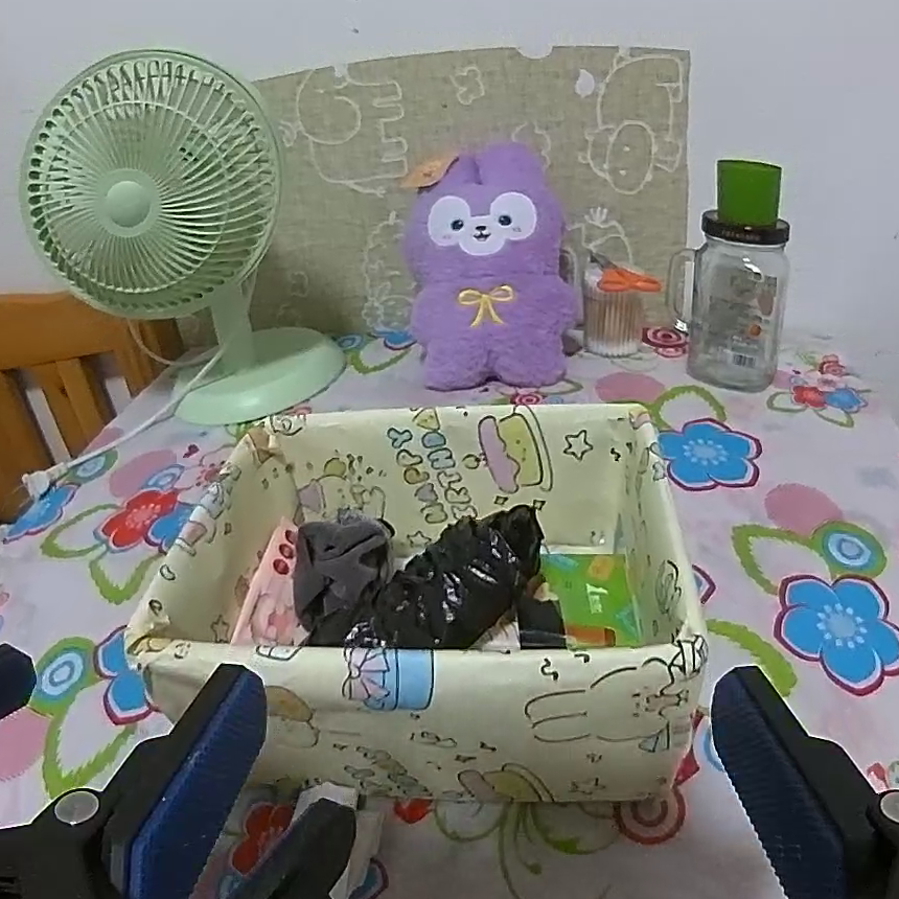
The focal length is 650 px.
The purple plush is the target; the vertical direction the crumpled black plastic bag at pixel column 457, row 585 needs to travel in the image is up.
In the camera's frame, moving the green desk fan at pixel column 159, row 204 to where the green pack at pixel column 593, row 601 is takes 27.0 centimetres to the right, 24.6 centimetres down and 11.9 centimetres back.
With the green desk fan as reference, camera depth of the crumpled black plastic bag at pixel column 457, row 585: closer.
